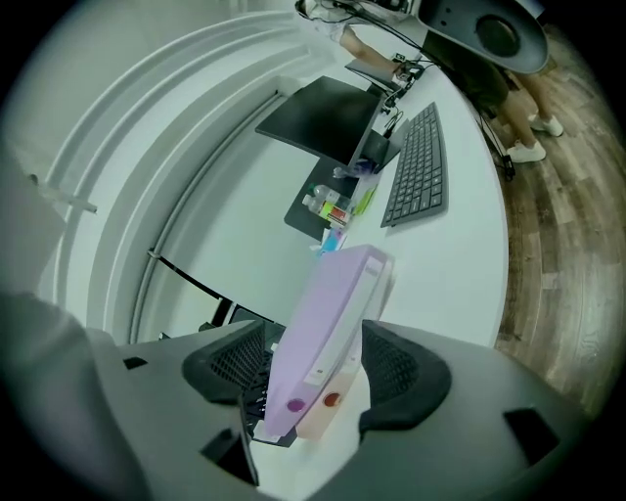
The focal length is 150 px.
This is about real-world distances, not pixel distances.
Query: how far point x=195, y=156 from point x=366, y=175
Result: About 106.8 centimeters
Query: how far is point x=297, y=263 from point x=213, y=273 in real life
Result: About 52.2 centimeters
Query: I want to know how far point x=195, y=156 is from the camera.
Result: About 73.4 centimeters
Query: Which is nearer in depth, point x=394, y=199 or point x=237, y=272?
Result: Point x=394, y=199
Query: Compared with point x=366, y=175, is point x=297, y=263 farther from the camera? True or false?
Result: True
Query: Measure point x=237, y=272 to point x=394, y=199, straight line.
Result: About 86.1 centimeters
Query: Can you tell how far point x=213, y=273 is from the camera?
Result: About 79.5 centimeters
Query: Is it more than 31 centimeters from the camera to point x=371, y=179? True or false?
Result: True
